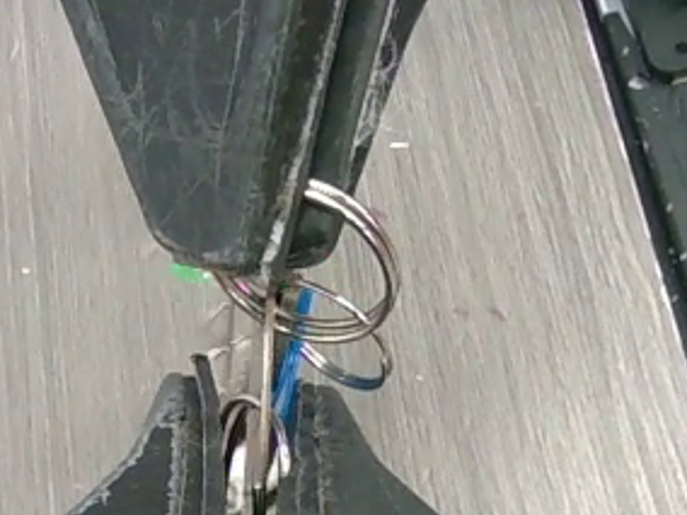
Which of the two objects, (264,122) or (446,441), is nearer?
(264,122)

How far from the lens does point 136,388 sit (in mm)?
433

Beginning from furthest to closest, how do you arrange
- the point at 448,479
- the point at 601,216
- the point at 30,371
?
1. the point at 30,371
2. the point at 601,216
3. the point at 448,479

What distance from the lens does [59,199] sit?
476mm

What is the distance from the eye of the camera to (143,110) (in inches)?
3.87

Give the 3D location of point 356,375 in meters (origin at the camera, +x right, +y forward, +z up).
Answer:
(0.005, 0.409, -0.051)

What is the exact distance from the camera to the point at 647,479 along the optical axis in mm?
379

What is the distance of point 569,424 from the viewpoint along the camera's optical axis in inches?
15.41

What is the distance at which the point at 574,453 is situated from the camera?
38.7cm

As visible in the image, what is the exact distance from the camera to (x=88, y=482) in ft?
1.385

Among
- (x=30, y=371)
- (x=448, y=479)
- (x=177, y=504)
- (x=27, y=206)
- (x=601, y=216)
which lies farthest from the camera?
(x=27, y=206)

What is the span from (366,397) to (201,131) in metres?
0.325

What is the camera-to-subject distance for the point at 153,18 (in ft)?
0.322

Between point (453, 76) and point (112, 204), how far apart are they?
0.582 ft

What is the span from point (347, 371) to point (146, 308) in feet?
0.343

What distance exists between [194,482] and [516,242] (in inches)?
13.28

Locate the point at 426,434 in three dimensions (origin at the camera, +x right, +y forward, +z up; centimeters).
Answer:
(3.5, 40.1, -7.4)

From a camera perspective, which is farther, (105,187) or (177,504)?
(105,187)

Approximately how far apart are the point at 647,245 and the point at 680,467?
93 millimetres

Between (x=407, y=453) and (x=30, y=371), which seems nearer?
(x=407, y=453)

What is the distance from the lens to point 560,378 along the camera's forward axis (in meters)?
0.398

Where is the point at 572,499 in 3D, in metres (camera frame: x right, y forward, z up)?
(0.090, 0.381, -0.096)
